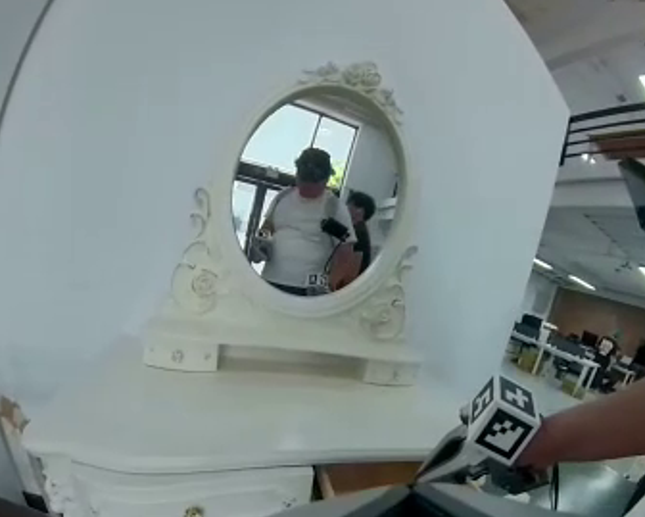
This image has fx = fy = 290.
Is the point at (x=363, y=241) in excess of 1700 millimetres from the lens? no
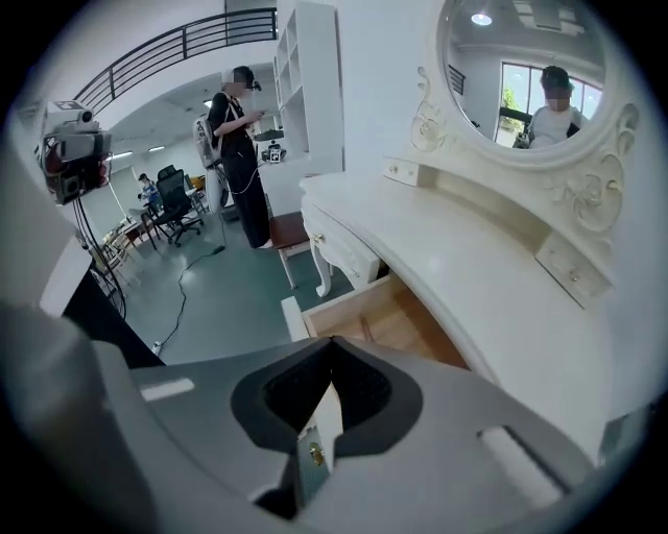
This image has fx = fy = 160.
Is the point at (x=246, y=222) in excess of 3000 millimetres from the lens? no
